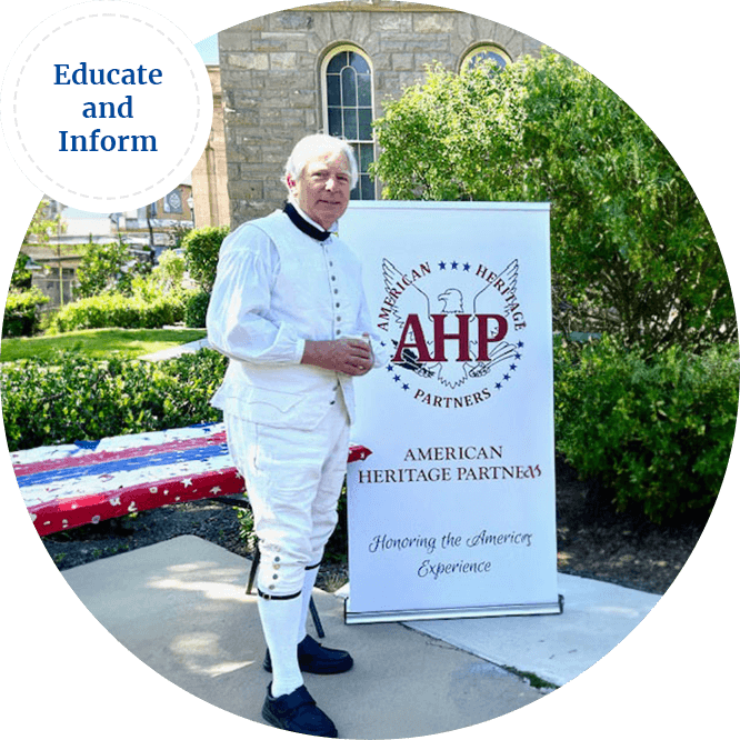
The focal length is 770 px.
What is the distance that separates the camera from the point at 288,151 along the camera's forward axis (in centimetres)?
935

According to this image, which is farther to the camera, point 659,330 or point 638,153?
point 659,330

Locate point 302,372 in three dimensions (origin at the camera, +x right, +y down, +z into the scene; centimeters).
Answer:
(-21, 1, 237)

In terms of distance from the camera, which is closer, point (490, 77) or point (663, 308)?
point (663, 308)

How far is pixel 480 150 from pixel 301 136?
4.75 meters

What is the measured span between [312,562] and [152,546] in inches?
63.5

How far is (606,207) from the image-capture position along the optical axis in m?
3.86

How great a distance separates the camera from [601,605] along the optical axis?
323 cm

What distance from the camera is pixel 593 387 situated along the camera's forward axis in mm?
3740

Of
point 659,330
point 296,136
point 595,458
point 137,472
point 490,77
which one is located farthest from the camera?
point 296,136

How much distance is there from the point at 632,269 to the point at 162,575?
9.00ft

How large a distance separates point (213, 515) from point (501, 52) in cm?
687

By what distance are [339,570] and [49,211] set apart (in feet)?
34.7

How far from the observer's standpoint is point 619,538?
3.90 metres

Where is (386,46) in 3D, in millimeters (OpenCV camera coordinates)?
(191, -3842, 9133)

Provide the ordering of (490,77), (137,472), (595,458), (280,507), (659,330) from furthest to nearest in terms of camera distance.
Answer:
(490,77) → (659,330) → (595,458) → (137,472) → (280,507)

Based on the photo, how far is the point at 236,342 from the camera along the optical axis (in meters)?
2.25

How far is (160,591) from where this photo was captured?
3406 mm

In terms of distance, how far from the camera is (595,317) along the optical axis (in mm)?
4523

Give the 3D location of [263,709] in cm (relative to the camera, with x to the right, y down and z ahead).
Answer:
(-34, 107, 244)

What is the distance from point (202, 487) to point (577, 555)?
200cm

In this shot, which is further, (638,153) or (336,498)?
(638,153)

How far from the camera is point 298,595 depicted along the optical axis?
7.93 ft
